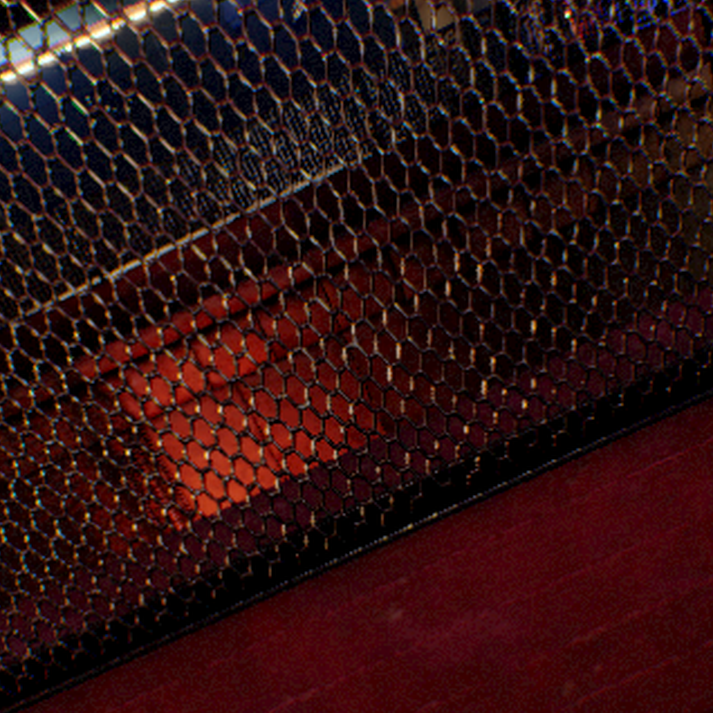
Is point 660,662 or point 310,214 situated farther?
point 660,662

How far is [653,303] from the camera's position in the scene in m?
13.2

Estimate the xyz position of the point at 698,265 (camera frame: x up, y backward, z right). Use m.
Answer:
(1.49, -13.12, 6.04)

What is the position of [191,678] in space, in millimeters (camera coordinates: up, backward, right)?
(-757, -1584, -385)

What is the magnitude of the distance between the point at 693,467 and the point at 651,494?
0.11 metres

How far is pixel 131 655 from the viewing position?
1307mm

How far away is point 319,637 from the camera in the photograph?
1611mm

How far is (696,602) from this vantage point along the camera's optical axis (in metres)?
1.76

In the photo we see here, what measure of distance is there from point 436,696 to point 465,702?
8 cm

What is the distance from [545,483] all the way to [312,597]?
1.94ft

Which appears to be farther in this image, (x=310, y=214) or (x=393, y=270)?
(x=393, y=270)

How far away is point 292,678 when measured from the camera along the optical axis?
1.63 metres

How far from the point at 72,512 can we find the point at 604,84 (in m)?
11.5

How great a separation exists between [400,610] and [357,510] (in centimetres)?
42

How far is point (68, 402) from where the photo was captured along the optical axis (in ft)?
38.9

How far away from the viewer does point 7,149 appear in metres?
41.5

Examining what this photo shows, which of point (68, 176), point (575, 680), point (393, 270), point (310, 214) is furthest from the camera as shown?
point (68, 176)

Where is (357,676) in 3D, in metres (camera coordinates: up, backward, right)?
(-0.78, -1.65, 0.00)

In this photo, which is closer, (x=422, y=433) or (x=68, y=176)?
(x=422, y=433)

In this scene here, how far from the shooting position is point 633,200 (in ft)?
41.5

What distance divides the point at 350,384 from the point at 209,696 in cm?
1100

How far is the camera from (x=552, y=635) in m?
1.71

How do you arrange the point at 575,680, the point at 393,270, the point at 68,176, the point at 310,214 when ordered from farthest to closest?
the point at 68,176 > the point at 393,270 > the point at 575,680 > the point at 310,214
